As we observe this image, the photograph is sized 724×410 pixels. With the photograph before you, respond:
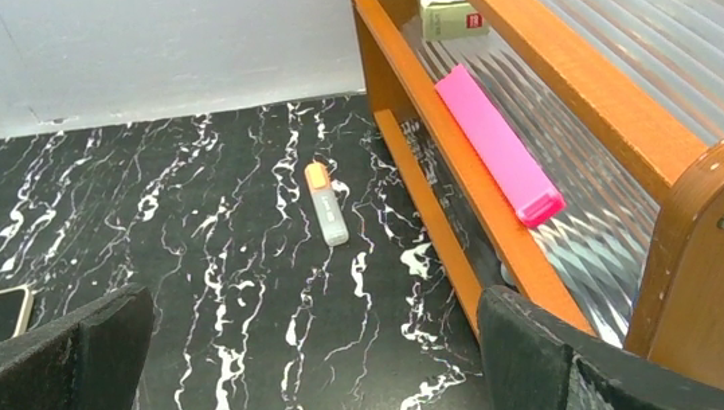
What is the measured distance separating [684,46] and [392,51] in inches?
11.75

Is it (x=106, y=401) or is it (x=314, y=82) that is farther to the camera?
(x=314, y=82)

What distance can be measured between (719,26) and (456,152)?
0.593 feet

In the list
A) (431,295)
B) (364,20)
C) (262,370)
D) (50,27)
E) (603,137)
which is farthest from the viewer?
(50,27)

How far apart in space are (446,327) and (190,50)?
498mm

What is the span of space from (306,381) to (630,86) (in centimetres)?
34.6

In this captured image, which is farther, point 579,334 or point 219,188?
point 219,188

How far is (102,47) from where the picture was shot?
0.750 meters

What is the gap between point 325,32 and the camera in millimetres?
732

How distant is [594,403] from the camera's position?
0.083 meters

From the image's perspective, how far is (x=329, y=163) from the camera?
0.658 meters

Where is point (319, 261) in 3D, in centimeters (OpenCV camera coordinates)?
(-4.1, 5.4, 55.0)

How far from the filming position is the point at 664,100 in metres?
0.197

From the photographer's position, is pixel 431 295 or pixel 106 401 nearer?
pixel 106 401

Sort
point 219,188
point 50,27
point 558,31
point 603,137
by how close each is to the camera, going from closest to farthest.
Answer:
point 603,137 → point 558,31 → point 219,188 → point 50,27

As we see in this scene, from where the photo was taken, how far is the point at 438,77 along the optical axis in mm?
458

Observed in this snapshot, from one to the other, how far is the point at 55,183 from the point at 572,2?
2.161 ft

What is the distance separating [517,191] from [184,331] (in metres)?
0.326

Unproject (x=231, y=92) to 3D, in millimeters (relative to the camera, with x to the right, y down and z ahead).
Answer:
(-175, -151, 781)

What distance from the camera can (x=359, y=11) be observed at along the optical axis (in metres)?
0.568

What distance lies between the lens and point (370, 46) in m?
0.614

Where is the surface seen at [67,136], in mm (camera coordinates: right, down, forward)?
(-406, -94, 789)

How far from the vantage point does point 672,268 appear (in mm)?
151
